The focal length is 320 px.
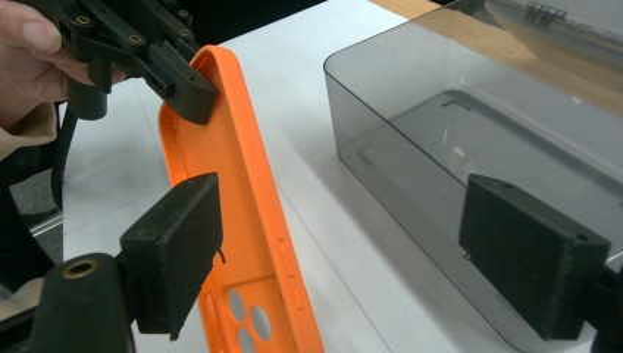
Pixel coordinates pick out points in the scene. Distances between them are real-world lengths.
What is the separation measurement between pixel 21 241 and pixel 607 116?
2.125ft

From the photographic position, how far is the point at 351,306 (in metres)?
0.22

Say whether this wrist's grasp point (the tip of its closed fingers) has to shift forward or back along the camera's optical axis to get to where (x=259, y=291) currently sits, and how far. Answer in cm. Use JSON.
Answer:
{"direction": "forward", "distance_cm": 3.5}

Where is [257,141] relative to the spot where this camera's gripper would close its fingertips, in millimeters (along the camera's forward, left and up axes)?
(15, 30, 20)

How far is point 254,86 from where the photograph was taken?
0.42 meters

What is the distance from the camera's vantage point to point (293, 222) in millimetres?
277

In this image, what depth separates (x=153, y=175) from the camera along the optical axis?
1.113 ft

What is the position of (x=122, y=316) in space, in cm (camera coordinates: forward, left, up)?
(4.6, 2.8, -2.1)

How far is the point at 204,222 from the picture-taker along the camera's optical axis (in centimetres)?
7.9

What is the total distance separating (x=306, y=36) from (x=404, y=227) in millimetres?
354

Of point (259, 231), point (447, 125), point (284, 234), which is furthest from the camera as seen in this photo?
point (447, 125)

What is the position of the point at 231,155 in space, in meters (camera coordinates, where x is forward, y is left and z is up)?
(0.151, 0.037, 0.010)

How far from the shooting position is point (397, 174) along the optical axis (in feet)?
0.70

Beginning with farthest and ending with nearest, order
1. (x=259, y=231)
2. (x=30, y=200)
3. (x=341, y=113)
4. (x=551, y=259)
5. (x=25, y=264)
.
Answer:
(x=30, y=200) → (x=25, y=264) → (x=341, y=113) → (x=259, y=231) → (x=551, y=259)

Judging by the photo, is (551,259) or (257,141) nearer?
(551,259)

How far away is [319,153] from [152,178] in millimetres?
179

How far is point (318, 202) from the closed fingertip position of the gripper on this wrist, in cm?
17.5

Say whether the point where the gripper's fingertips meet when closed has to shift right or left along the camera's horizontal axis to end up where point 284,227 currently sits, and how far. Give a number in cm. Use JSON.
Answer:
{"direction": "left", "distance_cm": 1.9}

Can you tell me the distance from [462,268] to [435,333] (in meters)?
0.05

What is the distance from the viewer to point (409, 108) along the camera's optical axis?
1.130 feet

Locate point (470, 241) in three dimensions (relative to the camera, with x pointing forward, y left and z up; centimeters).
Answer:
(9.1, -4.6, -1.9)

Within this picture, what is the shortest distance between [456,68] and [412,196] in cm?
20.3

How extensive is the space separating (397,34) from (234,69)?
0.609 feet

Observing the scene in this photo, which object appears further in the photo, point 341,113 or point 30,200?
point 30,200

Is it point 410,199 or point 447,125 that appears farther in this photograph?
point 447,125

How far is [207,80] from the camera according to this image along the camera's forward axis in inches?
6.27

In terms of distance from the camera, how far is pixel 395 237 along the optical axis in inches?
9.93
